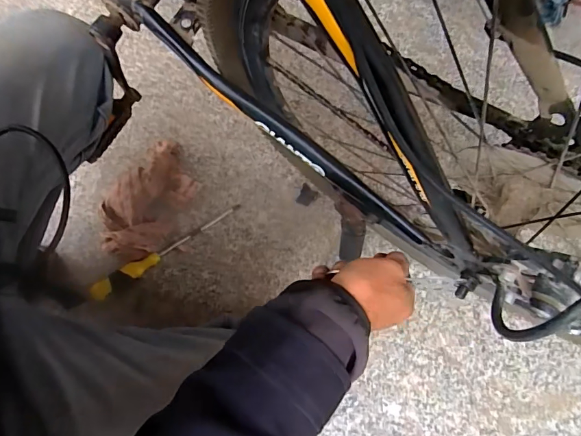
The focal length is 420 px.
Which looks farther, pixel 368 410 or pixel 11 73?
pixel 368 410

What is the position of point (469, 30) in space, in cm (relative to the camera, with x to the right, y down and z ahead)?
(33.3, -34.8, 77.3)

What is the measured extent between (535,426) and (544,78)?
1.677ft

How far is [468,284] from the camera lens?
0.349m

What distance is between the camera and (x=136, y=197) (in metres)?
0.652

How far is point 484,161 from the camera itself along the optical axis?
0.356m

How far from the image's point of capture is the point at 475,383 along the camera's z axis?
1.981 ft

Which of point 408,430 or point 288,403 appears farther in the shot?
point 408,430

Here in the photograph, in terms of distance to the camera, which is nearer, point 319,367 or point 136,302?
point 319,367

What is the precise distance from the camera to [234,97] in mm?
398

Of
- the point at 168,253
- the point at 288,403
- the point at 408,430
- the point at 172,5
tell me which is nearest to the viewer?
the point at 288,403

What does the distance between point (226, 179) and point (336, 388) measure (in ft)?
1.512

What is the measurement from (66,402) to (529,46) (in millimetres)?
459

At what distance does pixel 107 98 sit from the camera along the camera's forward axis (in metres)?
0.493

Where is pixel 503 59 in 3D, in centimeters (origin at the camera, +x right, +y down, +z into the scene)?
(38.2, -28.5, 74.6)

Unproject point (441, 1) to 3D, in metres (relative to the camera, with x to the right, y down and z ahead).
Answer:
(0.284, -0.407, 0.783)

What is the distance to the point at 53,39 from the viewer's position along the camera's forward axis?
448 mm

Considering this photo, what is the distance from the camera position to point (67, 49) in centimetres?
45.0

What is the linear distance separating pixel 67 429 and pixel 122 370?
74 mm

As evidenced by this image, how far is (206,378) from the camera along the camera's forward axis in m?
0.292

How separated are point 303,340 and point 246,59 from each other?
0.267m

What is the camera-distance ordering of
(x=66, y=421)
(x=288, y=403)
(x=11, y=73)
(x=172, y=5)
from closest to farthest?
(x=288, y=403), (x=66, y=421), (x=11, y=73), (x=172, y=5)

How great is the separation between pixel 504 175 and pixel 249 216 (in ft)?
1.316
